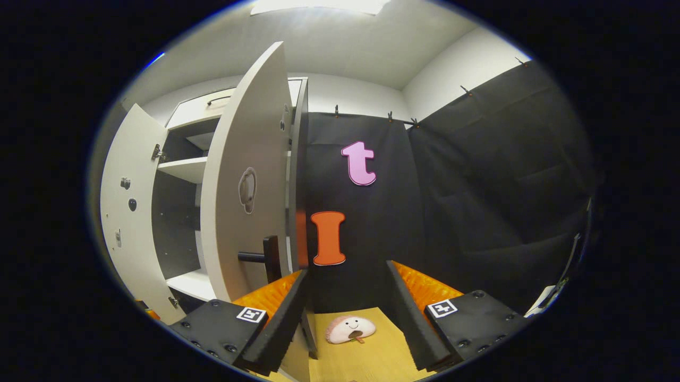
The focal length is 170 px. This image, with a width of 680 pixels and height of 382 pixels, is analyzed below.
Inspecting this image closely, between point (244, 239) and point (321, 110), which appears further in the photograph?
point (321, 110)

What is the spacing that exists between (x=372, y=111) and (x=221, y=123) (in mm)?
1764

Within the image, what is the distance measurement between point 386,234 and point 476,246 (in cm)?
49.9

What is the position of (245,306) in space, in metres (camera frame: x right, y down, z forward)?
(-0.059, 0.079, 0.072)

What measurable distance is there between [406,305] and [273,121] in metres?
0.305

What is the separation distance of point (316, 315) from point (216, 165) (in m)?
1.019

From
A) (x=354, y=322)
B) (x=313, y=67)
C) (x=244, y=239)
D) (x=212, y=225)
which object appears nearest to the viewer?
(x=212, y=225)

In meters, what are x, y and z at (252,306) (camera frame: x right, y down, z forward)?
(-0.055, 0.079, 0.074)

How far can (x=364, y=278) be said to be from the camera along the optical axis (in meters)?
0.799

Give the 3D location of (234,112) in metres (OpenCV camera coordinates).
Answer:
(-0.091, -0.081, 0.109)

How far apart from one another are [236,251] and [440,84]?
1940mm

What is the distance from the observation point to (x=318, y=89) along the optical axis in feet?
4.902

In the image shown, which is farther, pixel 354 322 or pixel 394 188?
pixel 394 188

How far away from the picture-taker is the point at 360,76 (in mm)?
1573

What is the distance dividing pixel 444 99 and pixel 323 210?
1526 millimetres

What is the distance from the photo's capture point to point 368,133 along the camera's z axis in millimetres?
984

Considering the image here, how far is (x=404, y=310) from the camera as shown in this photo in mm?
75

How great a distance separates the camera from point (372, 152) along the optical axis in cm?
94.4

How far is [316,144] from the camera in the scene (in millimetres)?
887

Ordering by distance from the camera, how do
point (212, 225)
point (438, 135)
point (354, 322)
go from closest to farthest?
point (212, 225), point (354, 322), point (438, 135)

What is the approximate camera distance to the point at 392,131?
3.377 ft

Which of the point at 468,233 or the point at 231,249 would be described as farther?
the point at 468,233

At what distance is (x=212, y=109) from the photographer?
0.343m
